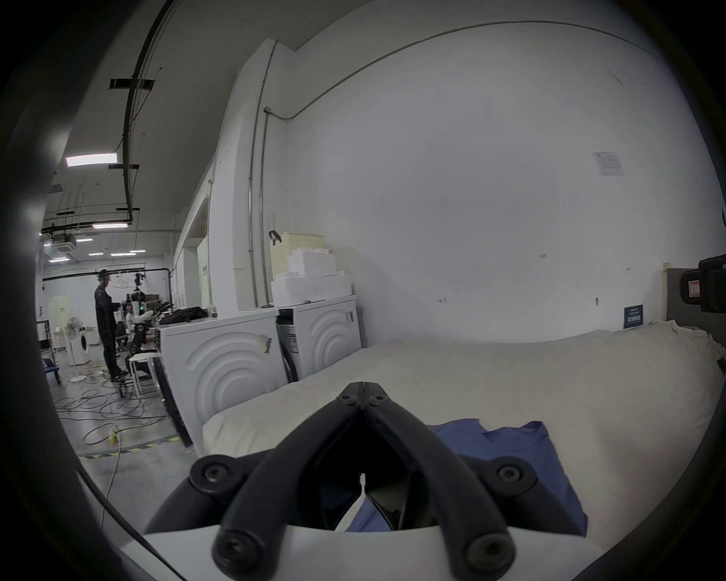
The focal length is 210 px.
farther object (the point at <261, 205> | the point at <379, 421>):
The point at <261, 205>
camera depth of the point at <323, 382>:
0.9 meters
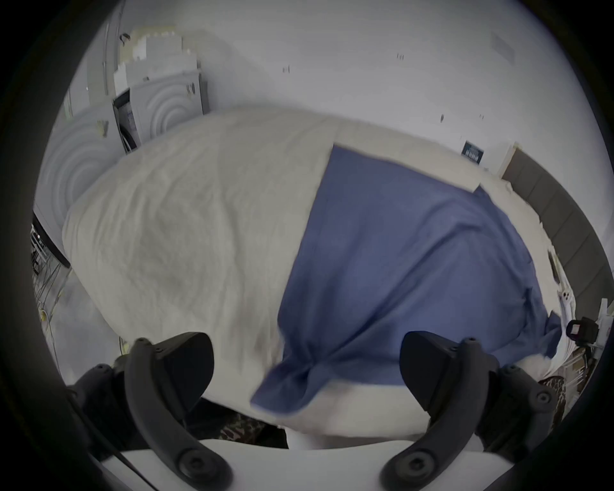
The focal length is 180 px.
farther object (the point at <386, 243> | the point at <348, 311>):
The point at <386, 243>
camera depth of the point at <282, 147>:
0.4 meters
